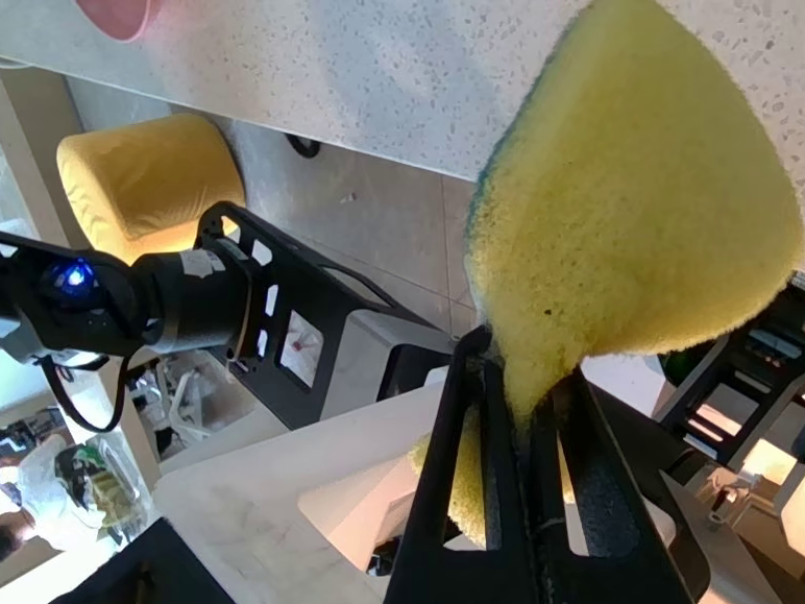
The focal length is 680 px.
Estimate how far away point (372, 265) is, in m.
1.98
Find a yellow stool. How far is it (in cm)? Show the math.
Pixel: (146, 170)
Edges: (71, 206), (236, 167)
Size in pixels = √((236 - 71)² + (206 - 167)²) = 170 px
Physical size ≈ 52.2 cm
Distance from the camera = focal length · physical size / size in pixels = 680 · 52.2 / 170 = 208.8 cm
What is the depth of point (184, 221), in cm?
218.6
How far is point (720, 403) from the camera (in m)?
0.95
